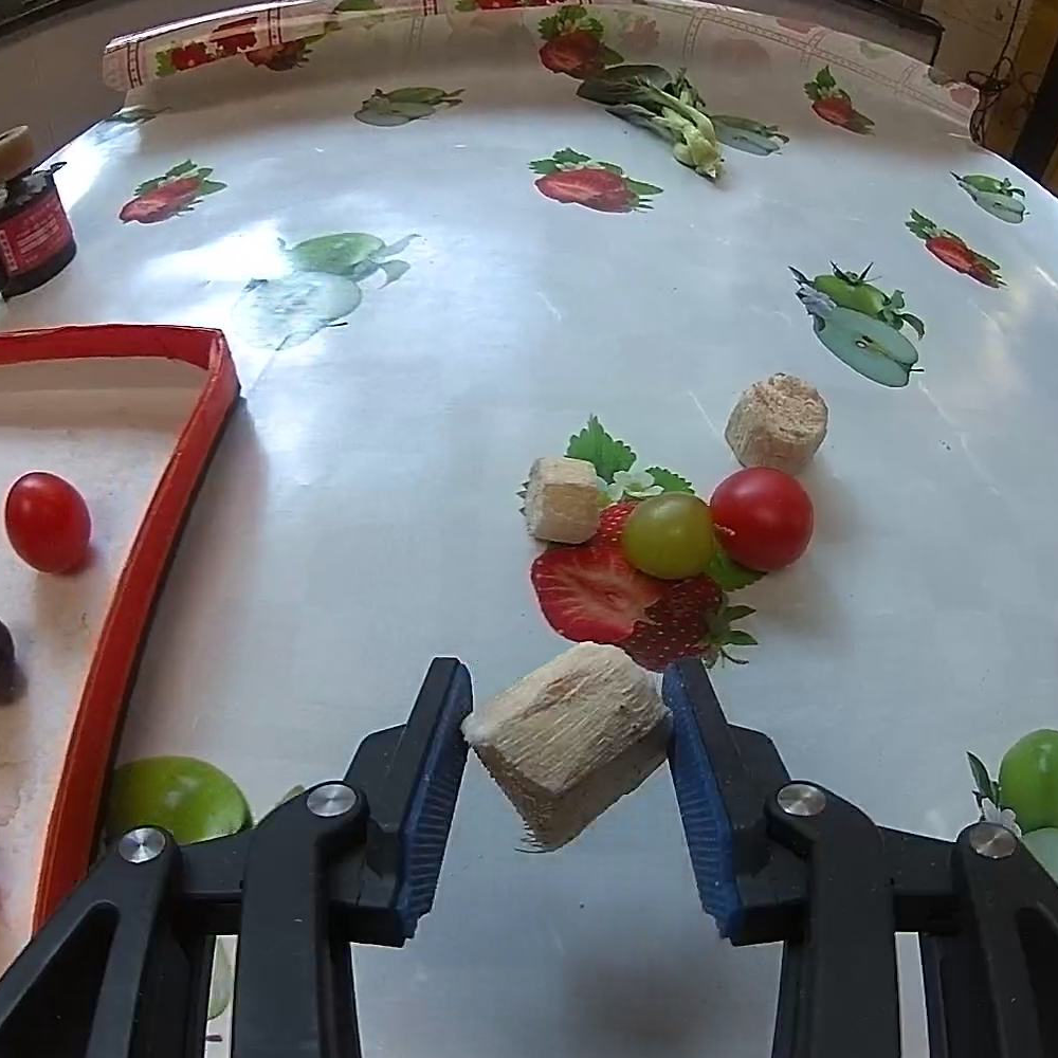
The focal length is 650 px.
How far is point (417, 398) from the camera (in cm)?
23.1
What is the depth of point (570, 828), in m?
0.107
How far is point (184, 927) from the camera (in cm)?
6.0
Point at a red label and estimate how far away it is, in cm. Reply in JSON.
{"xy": [35, 231], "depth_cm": 24.6}
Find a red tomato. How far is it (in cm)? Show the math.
Position in the image: (764, 513)
Opposite edges: (749, 467), (779, 568)
Size in pixels = √((779 - 749)² + (568 - 467)²) = 105 px
Actual size ≈ 3.2 cm
Depth = focal length · actual size / size in pixels = 650 · 3.2 / 105 = 19.8 cm
